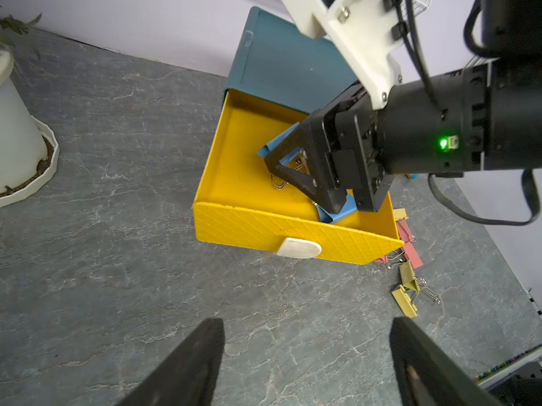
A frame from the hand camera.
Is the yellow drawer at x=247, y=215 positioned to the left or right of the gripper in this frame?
That's left.
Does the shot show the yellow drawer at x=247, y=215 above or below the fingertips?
The yellow drawer at x=247, y=215 appears above the fingertips in the shot.
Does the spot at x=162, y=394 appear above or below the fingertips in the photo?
The spot at x=162, y=394 appears below the fingertips in the photo.
